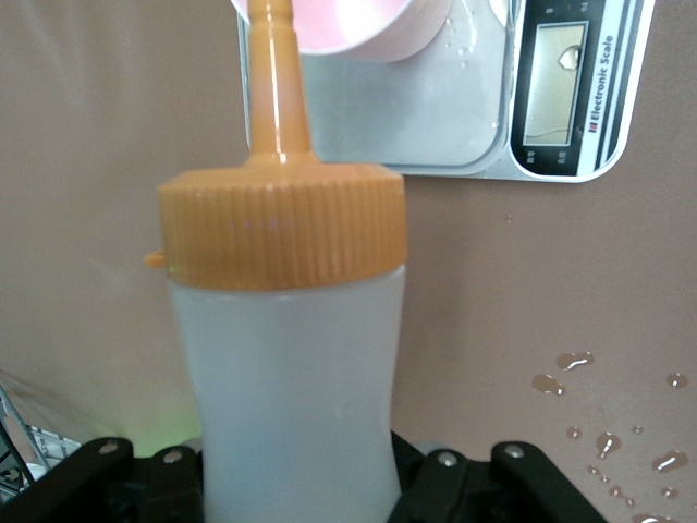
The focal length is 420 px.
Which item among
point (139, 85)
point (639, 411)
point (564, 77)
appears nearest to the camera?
point (564, 77)

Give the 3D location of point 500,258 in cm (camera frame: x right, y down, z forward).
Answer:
(9.0, -0.3, 25.3)

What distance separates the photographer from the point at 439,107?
20.8 centimetres

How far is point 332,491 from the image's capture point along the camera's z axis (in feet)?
0.289

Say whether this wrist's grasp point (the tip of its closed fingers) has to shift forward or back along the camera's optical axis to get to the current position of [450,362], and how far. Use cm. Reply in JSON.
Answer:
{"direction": "forward", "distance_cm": 12.2}

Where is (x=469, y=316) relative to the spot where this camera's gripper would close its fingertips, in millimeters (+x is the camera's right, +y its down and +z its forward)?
(87, -26, 107)

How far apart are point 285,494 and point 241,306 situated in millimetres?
40

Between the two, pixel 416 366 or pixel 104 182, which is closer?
pixel 416 366

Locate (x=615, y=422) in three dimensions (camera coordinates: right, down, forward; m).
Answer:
(0.162, 0.098, 0.256)

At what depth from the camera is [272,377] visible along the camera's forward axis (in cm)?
8.3

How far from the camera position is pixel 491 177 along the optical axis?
0.222 m

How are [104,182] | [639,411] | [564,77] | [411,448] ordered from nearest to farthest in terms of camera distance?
[411,448]
[564,77]
[639,411]
[104,182]

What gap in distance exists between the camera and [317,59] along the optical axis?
0.729 ft

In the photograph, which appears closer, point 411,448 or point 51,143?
point 411,448

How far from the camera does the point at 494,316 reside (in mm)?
265

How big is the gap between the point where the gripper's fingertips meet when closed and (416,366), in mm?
144

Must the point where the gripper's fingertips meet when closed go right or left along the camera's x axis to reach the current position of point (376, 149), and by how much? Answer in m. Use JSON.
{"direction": "right", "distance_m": 0.024}

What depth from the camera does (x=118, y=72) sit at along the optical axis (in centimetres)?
31.4

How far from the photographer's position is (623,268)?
0.758 ft

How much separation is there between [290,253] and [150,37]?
301 millimetres

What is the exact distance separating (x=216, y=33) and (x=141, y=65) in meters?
0.070

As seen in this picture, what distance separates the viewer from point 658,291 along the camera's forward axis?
0.747ft

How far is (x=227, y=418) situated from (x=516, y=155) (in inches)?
7.47

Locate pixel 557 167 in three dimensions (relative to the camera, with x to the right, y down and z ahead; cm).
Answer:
(10.3, -4.8, 21.0)

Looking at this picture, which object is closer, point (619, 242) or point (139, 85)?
point (619, 242)

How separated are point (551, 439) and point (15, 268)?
0.519 meters

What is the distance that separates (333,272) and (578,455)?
27.4 centimetres
